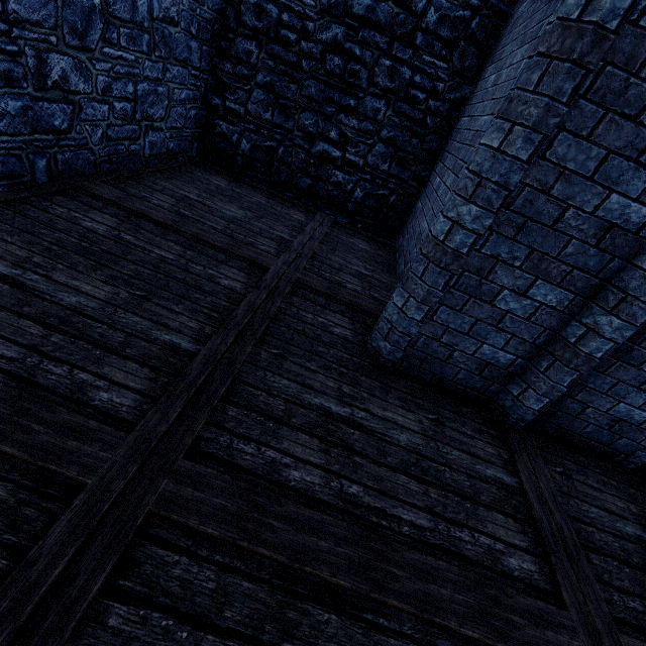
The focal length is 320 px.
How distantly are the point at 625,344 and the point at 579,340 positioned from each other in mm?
466

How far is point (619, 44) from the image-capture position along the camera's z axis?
194 centimetres

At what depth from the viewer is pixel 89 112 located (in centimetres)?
413

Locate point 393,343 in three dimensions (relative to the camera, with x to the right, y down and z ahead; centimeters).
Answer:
(72, 21, 333)

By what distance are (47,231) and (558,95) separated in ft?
14.7

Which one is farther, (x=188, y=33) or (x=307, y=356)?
(x=188, y=33)

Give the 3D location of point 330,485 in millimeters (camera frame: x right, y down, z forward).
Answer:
(52, 1108, 2209)

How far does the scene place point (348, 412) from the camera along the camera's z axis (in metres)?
2.78

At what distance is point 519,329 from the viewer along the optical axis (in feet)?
9.86

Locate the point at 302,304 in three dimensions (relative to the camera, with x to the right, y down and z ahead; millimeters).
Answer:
(-248, -223, 3865)

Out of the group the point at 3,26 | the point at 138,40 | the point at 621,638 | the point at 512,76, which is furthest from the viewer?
the point at 138,40

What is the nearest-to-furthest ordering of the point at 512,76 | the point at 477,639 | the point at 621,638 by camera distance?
the point at 477,639
the point at 621,638
the point at 512,76

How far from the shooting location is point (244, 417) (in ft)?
7.83

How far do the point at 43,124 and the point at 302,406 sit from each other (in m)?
4.30

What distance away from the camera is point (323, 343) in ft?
11.2

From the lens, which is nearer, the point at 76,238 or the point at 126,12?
the point at 76,238

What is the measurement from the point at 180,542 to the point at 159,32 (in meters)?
6.36

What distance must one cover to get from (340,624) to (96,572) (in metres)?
1.20

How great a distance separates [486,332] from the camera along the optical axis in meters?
3.08

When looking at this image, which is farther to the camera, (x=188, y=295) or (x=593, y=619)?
(x=188, y=295)

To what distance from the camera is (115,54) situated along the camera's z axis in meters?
4.15

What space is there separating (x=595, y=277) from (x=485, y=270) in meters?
0.85

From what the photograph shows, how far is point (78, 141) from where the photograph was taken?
13.6ft
